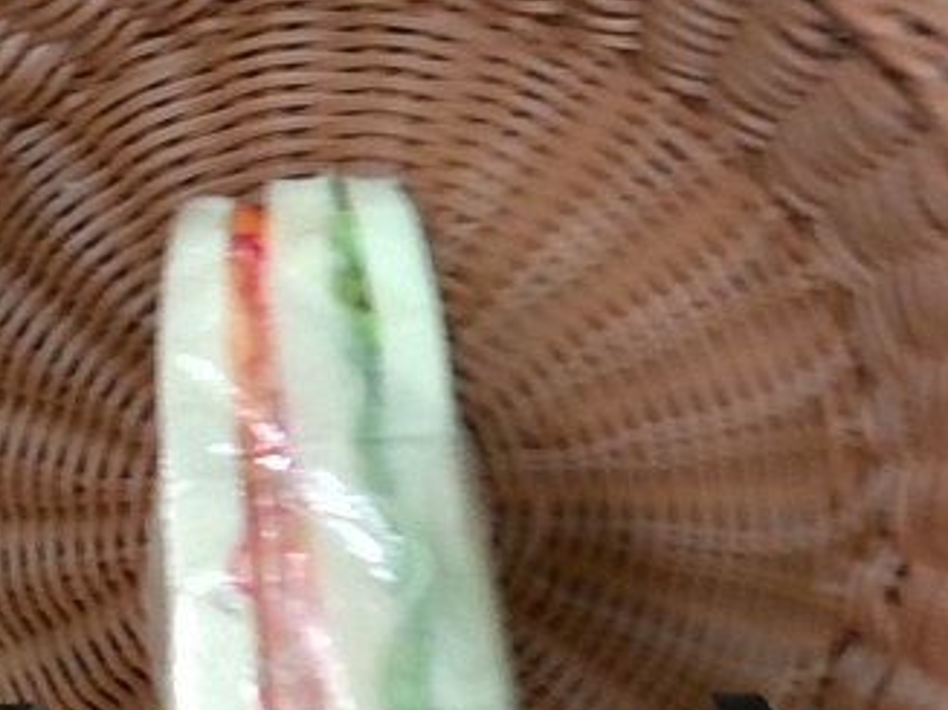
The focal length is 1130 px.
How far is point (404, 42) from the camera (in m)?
0.237
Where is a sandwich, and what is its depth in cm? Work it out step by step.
Location: (334, 607)
Edges: (158, 595), (490, 573)
Apparent size = √((490 - 158)² + (595 - 573)²) = 333 px
Physical size ≈ 5.3 cm
Distance from the camera = focal length · physical size / apparent size = 1130 · 5.3 / 333 = 18.0 cm
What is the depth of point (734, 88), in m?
0.220
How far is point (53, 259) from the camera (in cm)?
25.1
